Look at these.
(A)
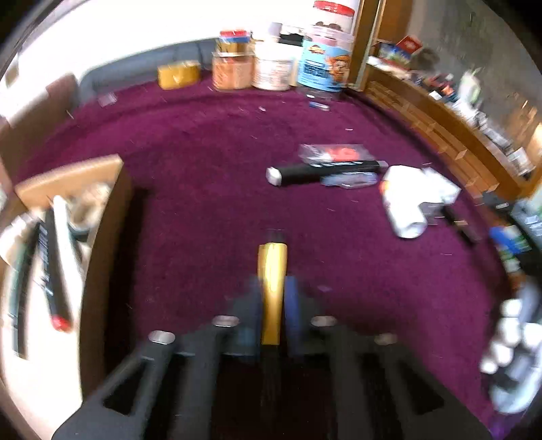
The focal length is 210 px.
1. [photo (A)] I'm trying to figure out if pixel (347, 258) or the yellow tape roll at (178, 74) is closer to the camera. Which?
pixel (347, 258)
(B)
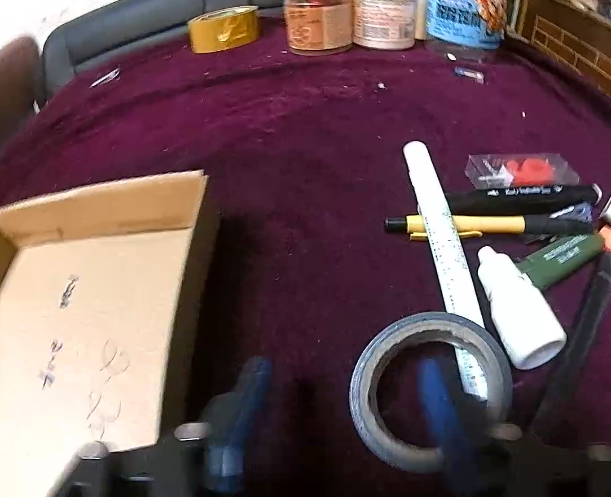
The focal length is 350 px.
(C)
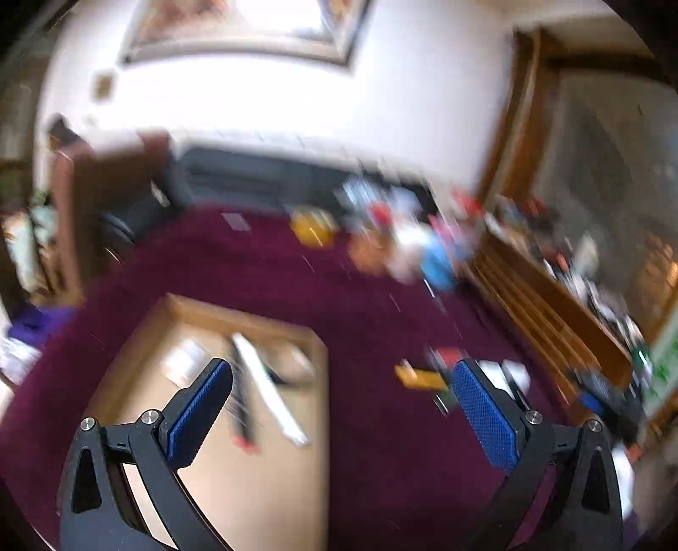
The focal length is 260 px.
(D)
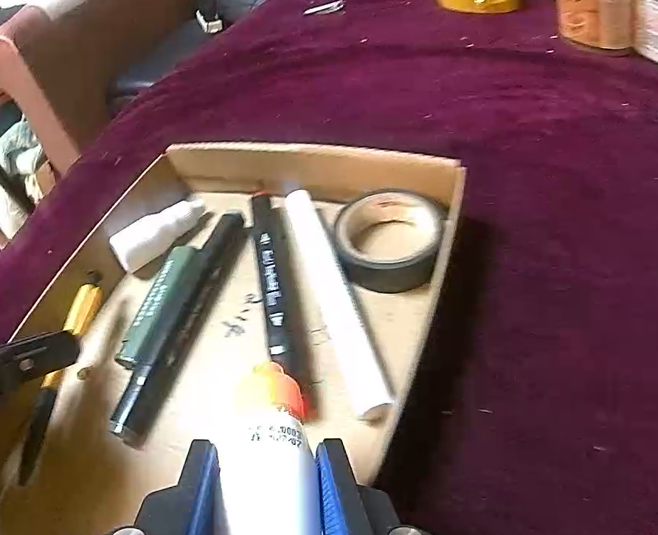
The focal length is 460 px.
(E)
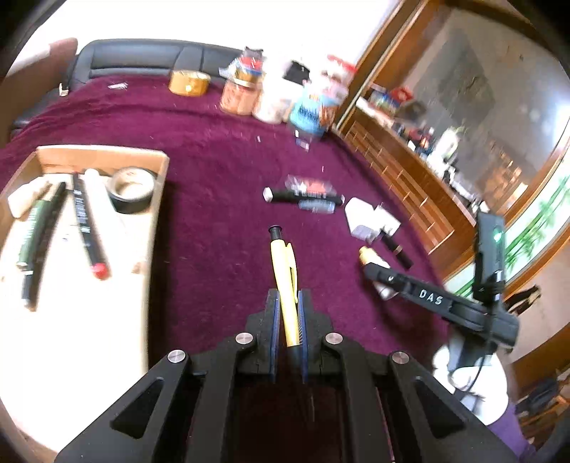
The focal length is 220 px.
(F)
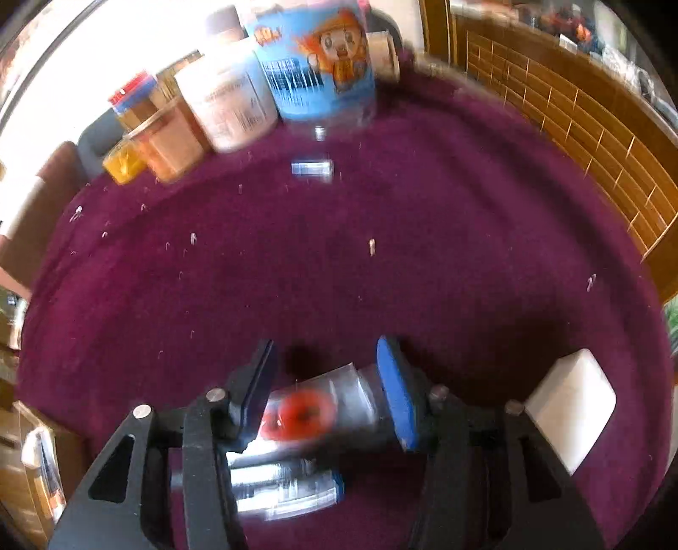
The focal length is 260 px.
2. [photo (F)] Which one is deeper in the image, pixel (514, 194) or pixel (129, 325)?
pixel (129, 325)
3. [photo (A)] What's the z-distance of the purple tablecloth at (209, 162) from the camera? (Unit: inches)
7.9
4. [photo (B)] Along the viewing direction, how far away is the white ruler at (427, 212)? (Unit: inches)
7.1
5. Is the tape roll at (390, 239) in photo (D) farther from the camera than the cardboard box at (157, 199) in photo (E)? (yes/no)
Yes.
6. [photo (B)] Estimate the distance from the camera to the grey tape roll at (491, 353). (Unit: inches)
4.5
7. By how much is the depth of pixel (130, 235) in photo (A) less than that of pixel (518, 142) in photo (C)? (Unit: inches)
38.7
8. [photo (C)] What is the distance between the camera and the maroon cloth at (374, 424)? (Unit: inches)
10.4
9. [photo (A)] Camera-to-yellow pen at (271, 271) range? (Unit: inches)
4.6
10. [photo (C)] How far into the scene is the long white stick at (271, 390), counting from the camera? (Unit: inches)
10.0
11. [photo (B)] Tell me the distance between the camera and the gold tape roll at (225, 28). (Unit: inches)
16.4
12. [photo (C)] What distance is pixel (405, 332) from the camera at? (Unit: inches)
16.9
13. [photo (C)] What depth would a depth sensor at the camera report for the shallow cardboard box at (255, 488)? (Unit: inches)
6.6
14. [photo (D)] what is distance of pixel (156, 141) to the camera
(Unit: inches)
15.3
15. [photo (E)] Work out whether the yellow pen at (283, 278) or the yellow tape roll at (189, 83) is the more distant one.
yellow tape roll
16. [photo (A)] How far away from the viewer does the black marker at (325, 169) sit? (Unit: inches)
7.6
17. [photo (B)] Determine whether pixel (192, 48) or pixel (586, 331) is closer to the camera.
pixel (586, 331)
